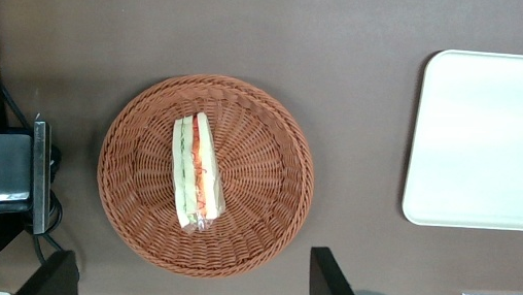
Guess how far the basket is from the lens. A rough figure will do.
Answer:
~57 cm.
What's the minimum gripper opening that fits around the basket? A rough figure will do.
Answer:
~29 cm.
